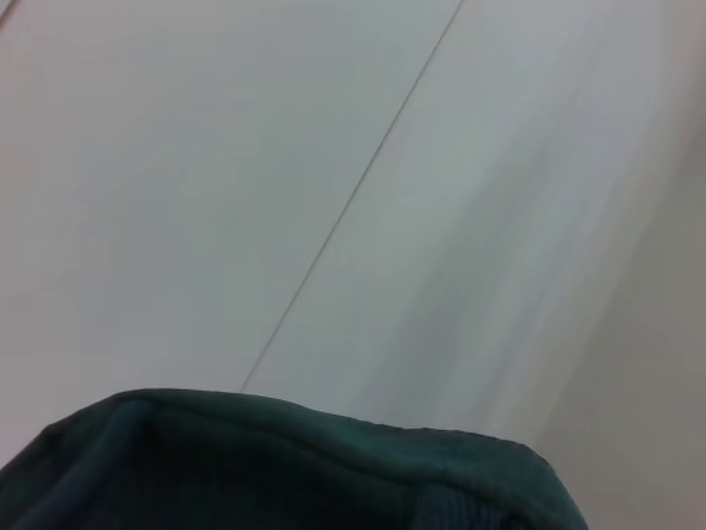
> Which has more distance from the camera: pixel [110, 251] or pixel [679, 509]? Format: JSON
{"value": "pixel [679, 509]"}
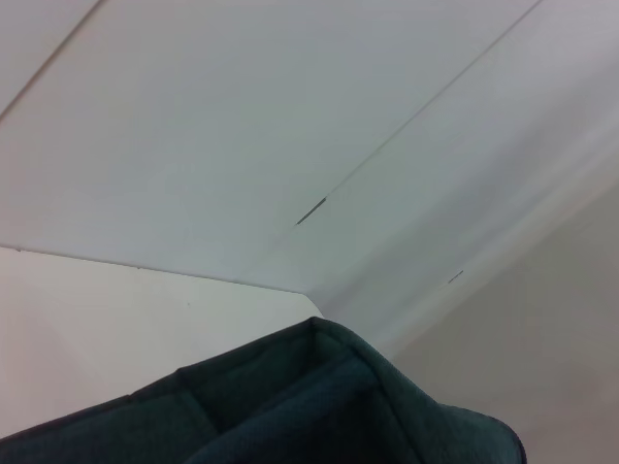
> Which has more distance from the camera: pixel [42, 142] or pixel [464, 270]? Format: JSON
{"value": "pixel [464, 270]"}
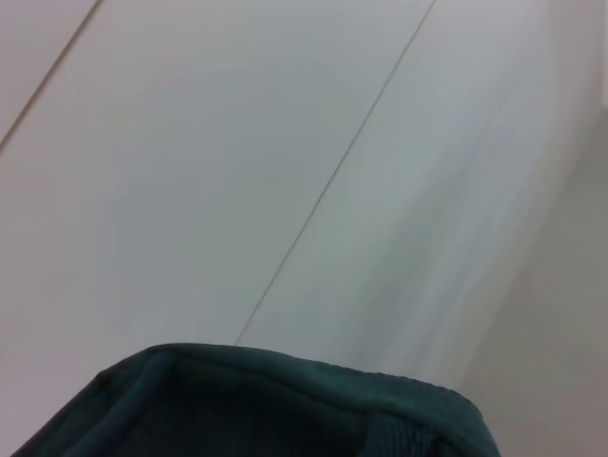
> Which has more distance from the camera: pixel [468, 276] or pixel [81, 41]? Format: JSON
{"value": "pixel [468, 276]"}
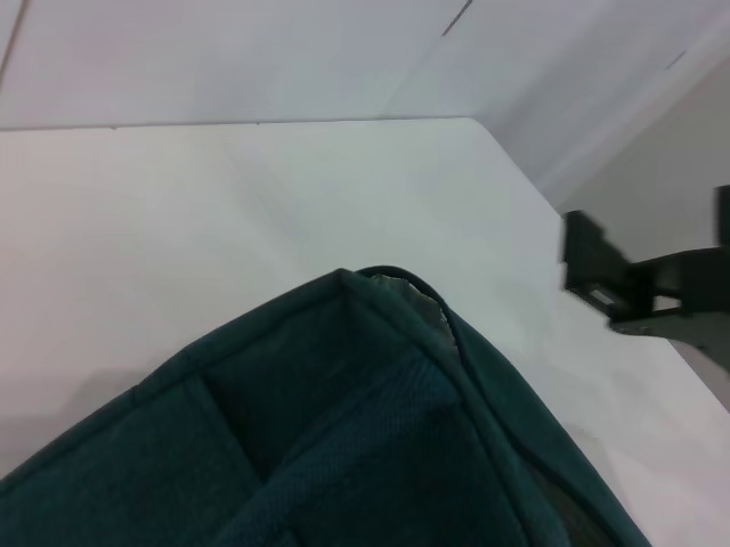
> Which has more distance from the camera: pixel [253, 188] or pixel [700, 237]? Format: JSON
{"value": "pixel [700, 237]"}
